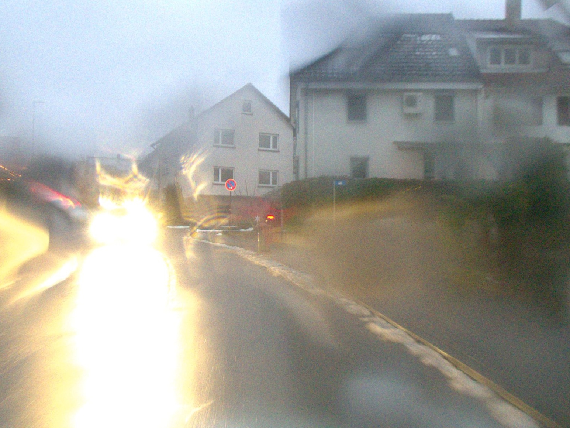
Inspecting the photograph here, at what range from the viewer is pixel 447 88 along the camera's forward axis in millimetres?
26337

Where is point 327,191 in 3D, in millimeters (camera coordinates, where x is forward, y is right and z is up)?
(21107, 1498, 747)

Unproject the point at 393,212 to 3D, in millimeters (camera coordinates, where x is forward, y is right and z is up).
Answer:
(21074, 3806, 50)

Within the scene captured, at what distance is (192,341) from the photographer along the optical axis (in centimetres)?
714

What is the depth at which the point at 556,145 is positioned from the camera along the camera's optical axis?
2216 centimetres

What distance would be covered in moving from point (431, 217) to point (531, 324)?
14088 millimetres

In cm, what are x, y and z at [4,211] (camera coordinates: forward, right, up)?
(2016, -962, 7)

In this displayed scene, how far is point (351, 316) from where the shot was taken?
8.97m

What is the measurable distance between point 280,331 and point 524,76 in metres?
22.9

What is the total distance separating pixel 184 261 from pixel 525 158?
1276 centimetres

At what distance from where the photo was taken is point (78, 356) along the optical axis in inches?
251

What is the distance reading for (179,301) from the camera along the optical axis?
9854 mm

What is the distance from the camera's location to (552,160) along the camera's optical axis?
21974 mm

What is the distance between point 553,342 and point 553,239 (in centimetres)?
801

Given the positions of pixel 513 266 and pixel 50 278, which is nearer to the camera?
pixel 513 266

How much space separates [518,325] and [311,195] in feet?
48.6

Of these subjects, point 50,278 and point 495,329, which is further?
point 50,278

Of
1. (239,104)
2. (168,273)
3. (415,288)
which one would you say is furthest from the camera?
(239,104)

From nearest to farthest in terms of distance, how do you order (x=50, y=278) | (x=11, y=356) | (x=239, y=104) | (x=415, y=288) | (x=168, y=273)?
(x=11, y=356) < (x=415, y=288) < (x=50, y=278) < (x=168, y=273) < (x=239, y=104)

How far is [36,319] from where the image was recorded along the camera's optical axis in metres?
8.29

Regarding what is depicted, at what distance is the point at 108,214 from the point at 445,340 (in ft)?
68.8

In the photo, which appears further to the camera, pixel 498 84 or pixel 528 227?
pixel 498 84

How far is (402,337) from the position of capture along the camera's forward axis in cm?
741
